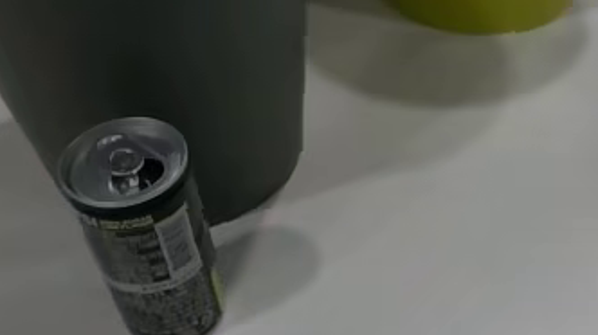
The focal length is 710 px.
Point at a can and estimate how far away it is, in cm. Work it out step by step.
Position in the image: (137, 200)
Edge pixels: (95, 257), (201, 207)
Apparent size = √((201 - 95)² + (257 - 207)²) = 117 px
Actual size ≈ 4.9 cm
Depth = focal length · actual size / apparent size = 710 · 4.9 / 117 = 29.7 cm
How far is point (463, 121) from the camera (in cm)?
46.2
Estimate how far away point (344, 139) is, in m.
0.451
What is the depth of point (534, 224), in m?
0.406
